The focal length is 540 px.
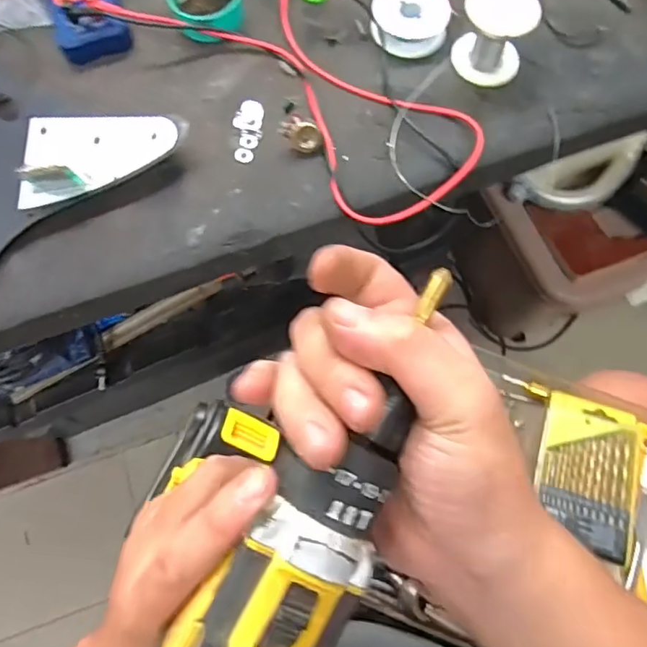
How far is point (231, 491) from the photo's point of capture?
21.1 centimetres

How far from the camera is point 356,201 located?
0.407 meters

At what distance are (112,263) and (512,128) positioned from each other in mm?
328

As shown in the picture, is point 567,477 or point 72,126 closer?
point 72,126

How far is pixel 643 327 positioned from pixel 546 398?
79.5 centimetres

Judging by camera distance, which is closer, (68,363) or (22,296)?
(22,296)

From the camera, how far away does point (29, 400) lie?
733mm

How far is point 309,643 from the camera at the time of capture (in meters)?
0.208

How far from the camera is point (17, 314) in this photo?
0.390m

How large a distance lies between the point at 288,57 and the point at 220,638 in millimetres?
416

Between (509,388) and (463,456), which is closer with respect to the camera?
(463,456)

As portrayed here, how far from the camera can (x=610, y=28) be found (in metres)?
0.445

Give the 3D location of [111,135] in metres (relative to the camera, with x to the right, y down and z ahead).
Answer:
(-0.159, -0.142, 0.402)

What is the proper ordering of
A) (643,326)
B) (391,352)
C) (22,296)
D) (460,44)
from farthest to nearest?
(643,326)
(460,44)
(22,296)
(391,352)

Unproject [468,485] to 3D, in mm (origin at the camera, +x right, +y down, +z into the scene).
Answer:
(55, 61, 206)

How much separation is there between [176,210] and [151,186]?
31 mm

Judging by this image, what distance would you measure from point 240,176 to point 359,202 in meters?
0.095

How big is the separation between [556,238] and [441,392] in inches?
26.24

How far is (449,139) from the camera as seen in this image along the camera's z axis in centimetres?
42.3

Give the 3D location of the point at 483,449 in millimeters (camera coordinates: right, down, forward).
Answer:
(61, 47, 206)

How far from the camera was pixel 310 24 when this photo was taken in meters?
0.450

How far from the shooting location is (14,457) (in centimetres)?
118.4

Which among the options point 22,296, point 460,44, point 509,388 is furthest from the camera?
point 509,388
